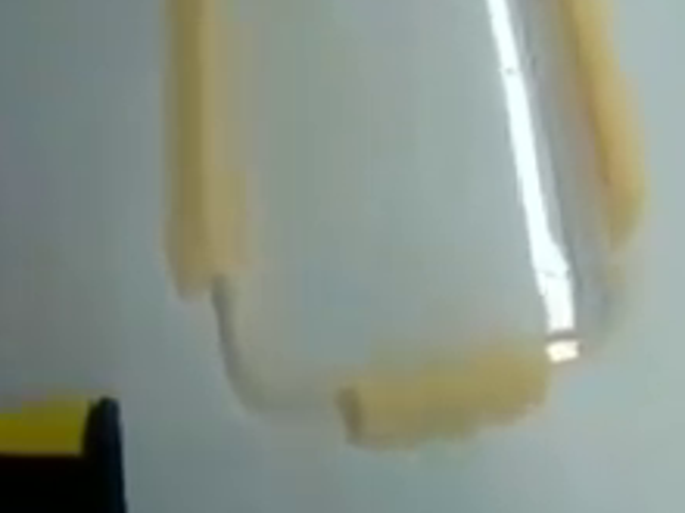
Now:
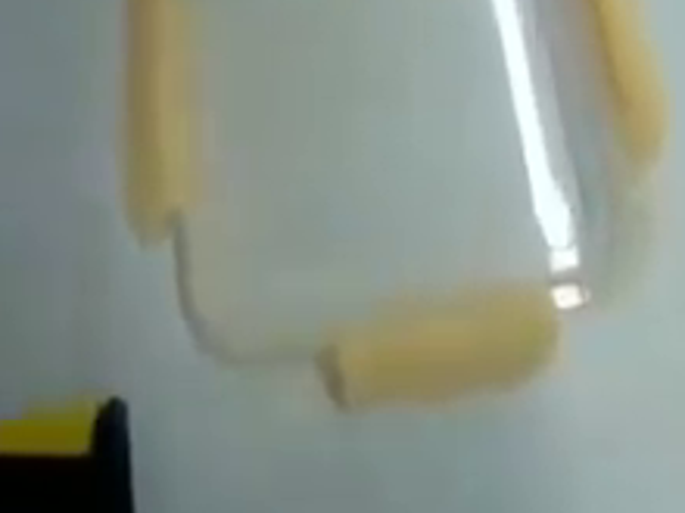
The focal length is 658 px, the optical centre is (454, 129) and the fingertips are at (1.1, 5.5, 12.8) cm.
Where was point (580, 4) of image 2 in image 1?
[577, 95]
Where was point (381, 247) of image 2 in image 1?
[397, 308]
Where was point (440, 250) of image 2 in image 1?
[447, 311]
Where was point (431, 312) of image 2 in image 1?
[439, 365]
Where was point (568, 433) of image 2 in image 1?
[558, 469]
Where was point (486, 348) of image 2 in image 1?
[486, 397]
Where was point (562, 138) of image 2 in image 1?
[559, 214]
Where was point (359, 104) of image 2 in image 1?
[381, 183]
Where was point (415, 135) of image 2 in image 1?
[430, 211]
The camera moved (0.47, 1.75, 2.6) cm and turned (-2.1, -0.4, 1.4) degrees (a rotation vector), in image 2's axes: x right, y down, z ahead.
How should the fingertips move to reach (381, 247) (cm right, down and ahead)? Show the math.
In image 1: (397, 308)
Lens distortion: too large to triangulate
Depth ≈ 18.4 cm
Right of the camera = (x - centre x) × depth / focal length = (381 - 454) × 18.4 / 658 = -2.0 cm
Down from the camera = (y - centre y) × depth / focal length = (247 - 129) × 18.4 / 658 = 3.3 cm
From the fingertips = (right, down, depth) - fingertips = (-2.0, 3.3, 18.4) - (1.1, 5.5, 12.8) = (-3.1, -2.2, 5.6) cm
If I closed now, would that point be between the fingertips? no
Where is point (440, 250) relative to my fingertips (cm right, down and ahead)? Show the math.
In image 1: (447, 311)
Lens distortion: too large to triangulate
Depth ≈ 18.7 cm
Right of the camera = (x - centre x) × depth / focal length = (440 - 454) × 18.7 / 658 = -0.4 cm
Down from the camera = (y - centre y) × depth / focal length = (250 - 129) × 18.7 / 658 = 3.4 cm
From the fingertips = (right, down, depth) - fingertips = (-0.4, 3.4, 18.7) - (1.1, 5.5, 12.8) = (-1.5, -2.1, 5.9) cm
If I closed now, would that point be between the fingertips? no
